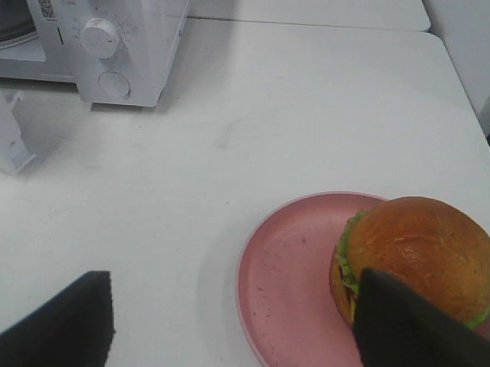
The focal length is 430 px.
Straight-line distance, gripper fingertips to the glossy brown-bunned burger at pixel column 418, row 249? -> 224 millimeters, roughly.
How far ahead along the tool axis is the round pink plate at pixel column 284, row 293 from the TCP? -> About 221 millimeters.
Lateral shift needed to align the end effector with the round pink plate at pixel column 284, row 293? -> Roughly 50 millimeters right for the round pink plate at pixel column 284, row 293.
